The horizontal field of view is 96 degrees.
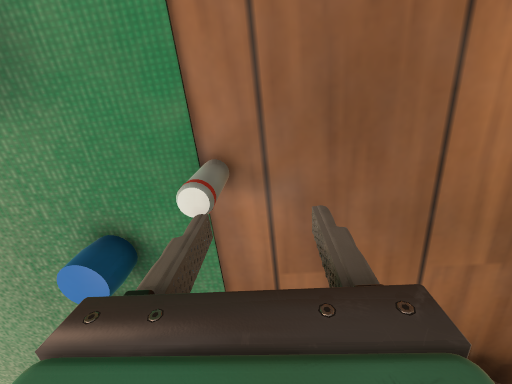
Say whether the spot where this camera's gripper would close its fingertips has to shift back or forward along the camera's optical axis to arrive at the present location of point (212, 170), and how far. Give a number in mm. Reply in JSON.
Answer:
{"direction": "forward", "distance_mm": 51}

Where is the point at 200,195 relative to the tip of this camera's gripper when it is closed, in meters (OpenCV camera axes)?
(-0.046, -0.019, 0.015)

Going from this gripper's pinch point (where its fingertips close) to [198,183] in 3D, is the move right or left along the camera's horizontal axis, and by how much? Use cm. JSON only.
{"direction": "left", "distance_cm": 4.8}

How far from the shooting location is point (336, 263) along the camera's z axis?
10.1cm

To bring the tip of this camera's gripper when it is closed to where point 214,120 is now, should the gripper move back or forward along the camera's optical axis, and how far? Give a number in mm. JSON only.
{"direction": "forward", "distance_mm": 71}

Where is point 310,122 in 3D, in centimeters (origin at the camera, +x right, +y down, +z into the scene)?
(5.4, -6.9, 23.0)

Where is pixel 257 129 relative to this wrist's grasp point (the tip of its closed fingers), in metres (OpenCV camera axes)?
(-0.002, -0.085, 0.072)

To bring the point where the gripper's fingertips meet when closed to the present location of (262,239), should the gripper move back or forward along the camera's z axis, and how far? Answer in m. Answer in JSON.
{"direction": "forward", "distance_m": 0.120}

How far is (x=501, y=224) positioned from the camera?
0.259 meters

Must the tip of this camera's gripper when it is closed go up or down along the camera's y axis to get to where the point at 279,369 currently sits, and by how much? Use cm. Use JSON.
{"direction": "down", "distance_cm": 1.8}

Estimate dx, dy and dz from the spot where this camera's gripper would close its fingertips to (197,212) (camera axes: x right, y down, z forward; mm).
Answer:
(-49, -5, 20)

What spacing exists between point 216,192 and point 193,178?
0.022 metres

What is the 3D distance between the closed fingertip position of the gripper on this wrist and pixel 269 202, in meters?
0.103

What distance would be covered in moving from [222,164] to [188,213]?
0.250 ft

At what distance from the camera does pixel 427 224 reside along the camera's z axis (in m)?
0.264

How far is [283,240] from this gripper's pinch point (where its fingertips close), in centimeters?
12.8

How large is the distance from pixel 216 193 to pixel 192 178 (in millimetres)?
23

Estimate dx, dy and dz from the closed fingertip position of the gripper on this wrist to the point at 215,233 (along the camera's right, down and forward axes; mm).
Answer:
(-53, 29, 121)

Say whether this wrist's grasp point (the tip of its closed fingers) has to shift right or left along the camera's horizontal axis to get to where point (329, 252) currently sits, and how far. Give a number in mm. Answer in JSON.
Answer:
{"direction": "right", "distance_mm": 31}

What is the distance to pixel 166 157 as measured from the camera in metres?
0.248
